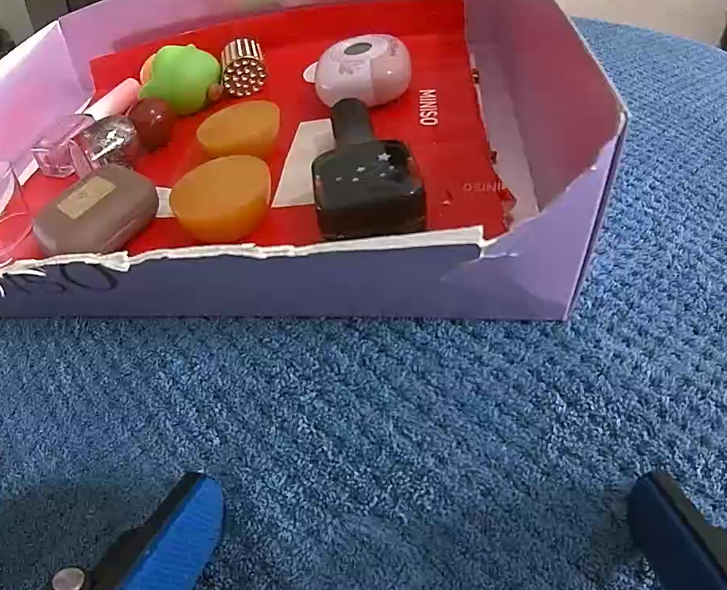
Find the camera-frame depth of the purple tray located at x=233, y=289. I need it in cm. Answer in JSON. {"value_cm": 12.6}
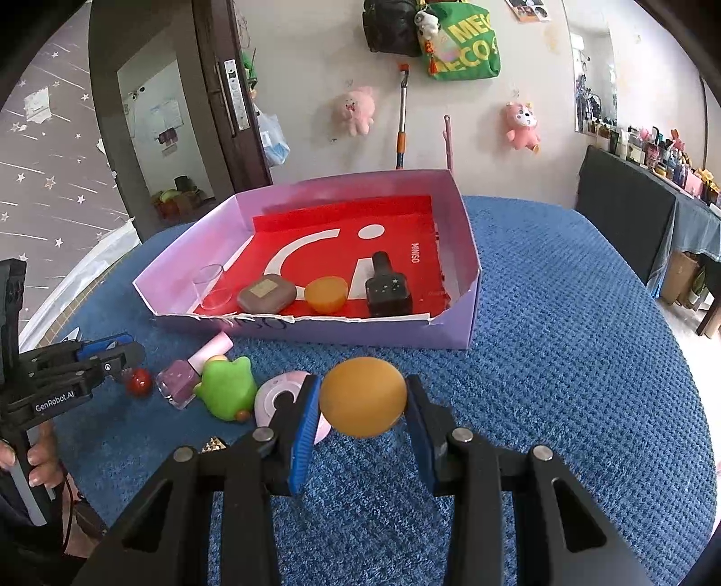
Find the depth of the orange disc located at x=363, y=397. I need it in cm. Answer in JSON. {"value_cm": 10.8}
